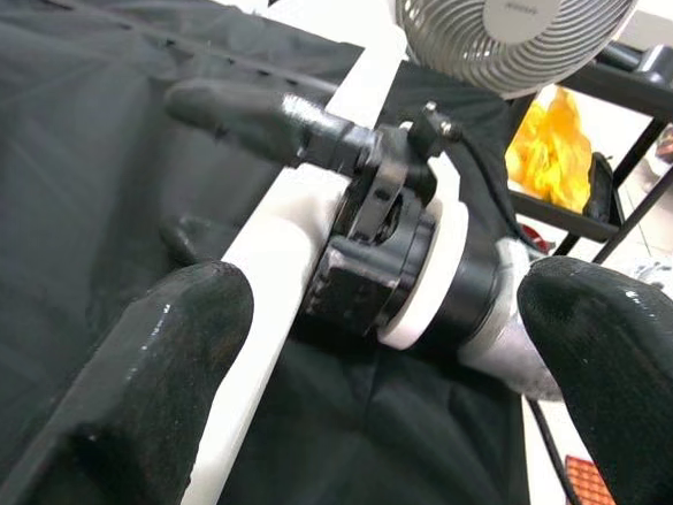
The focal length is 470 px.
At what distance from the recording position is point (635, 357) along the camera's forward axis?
2.60 inches

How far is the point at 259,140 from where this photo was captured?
166 mm

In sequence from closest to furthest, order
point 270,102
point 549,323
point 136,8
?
point 549,323 → point 270,102 → point 136,8

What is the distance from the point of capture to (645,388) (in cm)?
6.4

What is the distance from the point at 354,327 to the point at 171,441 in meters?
0.12

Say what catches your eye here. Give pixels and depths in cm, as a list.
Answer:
- dark rack (650, 131): 95.1 cm

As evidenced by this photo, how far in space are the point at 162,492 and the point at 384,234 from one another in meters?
0.13

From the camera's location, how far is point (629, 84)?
0.77 metres

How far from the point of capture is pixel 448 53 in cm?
50.5

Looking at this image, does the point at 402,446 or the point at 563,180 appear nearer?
the point at 402,446

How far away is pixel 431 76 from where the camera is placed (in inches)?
17.99

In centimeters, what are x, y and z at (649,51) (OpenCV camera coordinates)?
(56.9, -36.6, 82.2)

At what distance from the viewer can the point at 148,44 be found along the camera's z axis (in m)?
0.35

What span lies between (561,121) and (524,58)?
0.52 meters

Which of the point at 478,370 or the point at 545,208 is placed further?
the point at 545,208

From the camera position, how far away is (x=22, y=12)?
0.33m

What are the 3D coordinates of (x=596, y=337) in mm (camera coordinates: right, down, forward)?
(44, 14, 76)
